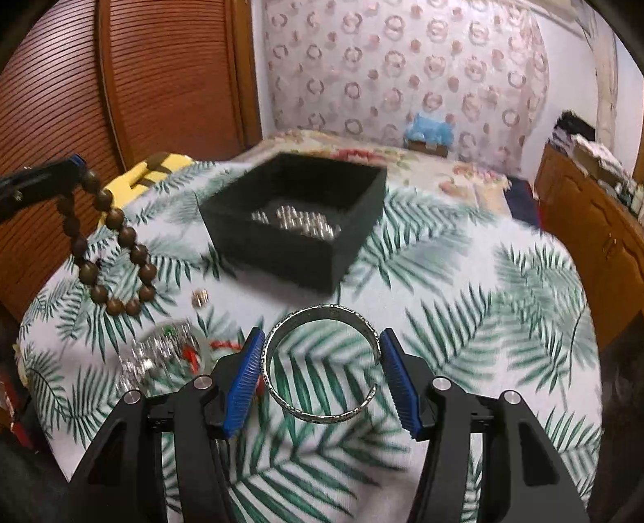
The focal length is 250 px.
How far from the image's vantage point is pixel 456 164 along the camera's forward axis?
1.112m

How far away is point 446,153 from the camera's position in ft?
5.143

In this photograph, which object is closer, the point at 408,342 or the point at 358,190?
the point at 408,342

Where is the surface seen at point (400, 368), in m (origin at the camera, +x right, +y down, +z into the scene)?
(0.029, 0.040, 0.085)

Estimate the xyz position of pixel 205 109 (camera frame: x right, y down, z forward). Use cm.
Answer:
(-55.3, -73.2, 95.1)

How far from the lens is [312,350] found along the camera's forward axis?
0.523 ft

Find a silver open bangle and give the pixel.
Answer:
(323, 360)

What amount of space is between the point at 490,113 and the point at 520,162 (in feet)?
1.511

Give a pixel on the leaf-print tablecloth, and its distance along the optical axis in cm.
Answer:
[466,323], 16.5 cm

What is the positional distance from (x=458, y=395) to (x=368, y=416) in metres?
0.078

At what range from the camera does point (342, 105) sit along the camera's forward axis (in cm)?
180.3

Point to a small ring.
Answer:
(199, 298)

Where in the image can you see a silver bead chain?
(299,221)

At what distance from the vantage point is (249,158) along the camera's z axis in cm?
109.6

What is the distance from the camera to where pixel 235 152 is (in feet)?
4.142

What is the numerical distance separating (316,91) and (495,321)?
220.3 centimetres

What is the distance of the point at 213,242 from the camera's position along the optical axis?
0.738 feet

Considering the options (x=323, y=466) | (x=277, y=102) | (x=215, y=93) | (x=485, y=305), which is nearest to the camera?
(x=323, y=466)

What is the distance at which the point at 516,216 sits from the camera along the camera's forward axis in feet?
2.597

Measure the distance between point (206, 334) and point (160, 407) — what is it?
0.112 meters

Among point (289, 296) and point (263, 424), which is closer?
point (263, 424)
